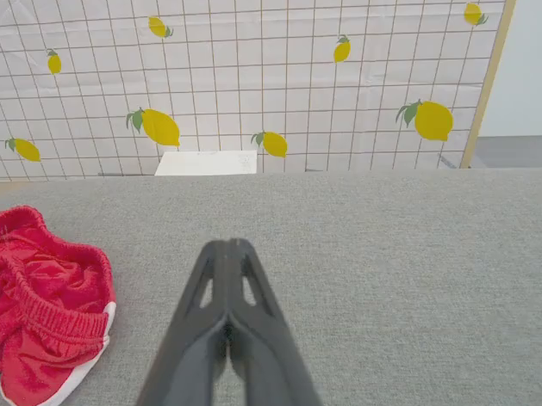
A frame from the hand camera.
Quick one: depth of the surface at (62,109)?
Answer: 35.7 inches from the camera.
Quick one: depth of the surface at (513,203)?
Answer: 15.9 inches from the camera.
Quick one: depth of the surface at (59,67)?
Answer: 33.6 inches from the camera.
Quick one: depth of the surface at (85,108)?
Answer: 35.7 inches from the camera.
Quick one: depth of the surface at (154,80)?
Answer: 34.6 inches from the camera.
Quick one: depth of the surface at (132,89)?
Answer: 35.0 inches from the camera.
